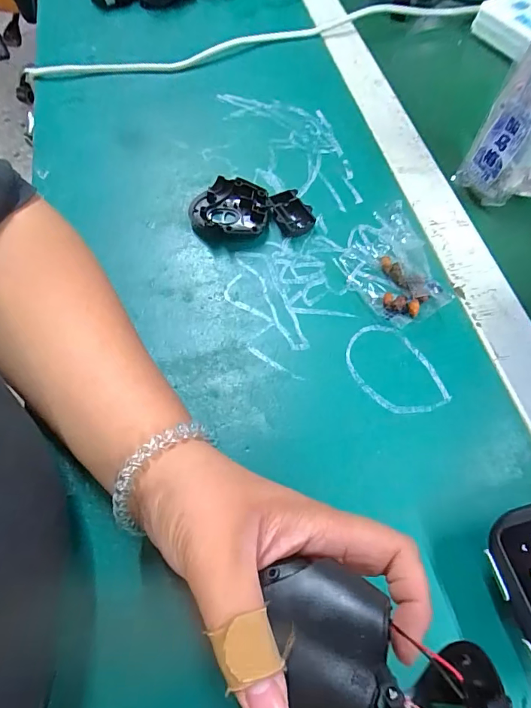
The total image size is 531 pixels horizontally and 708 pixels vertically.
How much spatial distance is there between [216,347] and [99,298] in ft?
0.262

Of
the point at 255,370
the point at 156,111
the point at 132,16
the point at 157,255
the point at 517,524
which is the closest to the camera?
the point at 517,524

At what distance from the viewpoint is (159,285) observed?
0.309m

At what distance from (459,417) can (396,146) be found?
0.834 ft

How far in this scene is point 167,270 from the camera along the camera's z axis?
1.039 ft

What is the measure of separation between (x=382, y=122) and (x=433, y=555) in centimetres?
36.1

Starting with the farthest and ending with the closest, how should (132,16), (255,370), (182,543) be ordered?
(132,16) → (255,370) → (182,543)

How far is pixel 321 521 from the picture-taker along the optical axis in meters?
0.178

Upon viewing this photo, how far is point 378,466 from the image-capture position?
0.813 feet

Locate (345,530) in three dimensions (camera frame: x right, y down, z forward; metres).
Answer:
(0.034, 0.074, 0.178)

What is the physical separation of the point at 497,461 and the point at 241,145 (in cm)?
32.3

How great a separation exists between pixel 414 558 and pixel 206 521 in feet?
0.279

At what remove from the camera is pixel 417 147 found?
377mm

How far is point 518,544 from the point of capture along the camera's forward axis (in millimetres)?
198

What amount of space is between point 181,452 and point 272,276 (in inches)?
6.35

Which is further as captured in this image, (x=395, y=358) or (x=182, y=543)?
(x=395, y=358)

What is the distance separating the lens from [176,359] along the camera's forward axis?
28.2 centimetres

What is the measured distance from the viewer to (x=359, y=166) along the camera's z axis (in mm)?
366

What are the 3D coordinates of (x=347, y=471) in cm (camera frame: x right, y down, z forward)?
(4.8, 6.8, 24.6)

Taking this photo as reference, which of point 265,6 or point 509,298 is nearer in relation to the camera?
point 509,298

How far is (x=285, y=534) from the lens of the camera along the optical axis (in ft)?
0.569

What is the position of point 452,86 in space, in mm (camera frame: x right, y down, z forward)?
(236, -338, 534)

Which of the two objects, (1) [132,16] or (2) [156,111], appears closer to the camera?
(2) [156,111]
